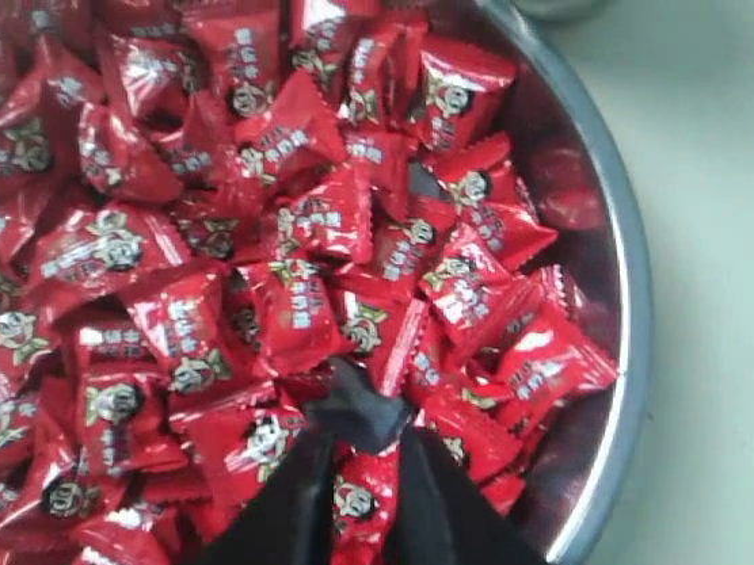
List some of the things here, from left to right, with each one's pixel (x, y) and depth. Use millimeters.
- red wrapped candy: [91, 255]; 182 mm
- red wrapped candy: [117, 160]; 182 mm
- red wrapped candy: [120, 408]; 175 mm
- red wrapped candy: [152, 79]; 205 mm
- red wrapped candy: [179, 319]; 179 mm
- red wrapped candy: [197, 152]; 203 mm
- red wrapped candy: [239, 41]; 204 mm
- red wrapped candy: [239, 450]; 175 mm
- red wrapped candy: [296, 317]; 178 mm
- red wrapped candy: [299, 133]; 204 mm
- red wrapped candy: [323, 34]; 208 mm
- red wrapped candy: [365, 485]; 187 mm
- red wrapped candy: [384, 333]; 191 mm
- red wrapped candy: [402, 252]; 200 mm
- red wrapped candy: [465, 84]; 201 mm
- red wrapped candy: [482, 446]; 183 mm
- red wrapped candy: [551, 362]; 181 mm

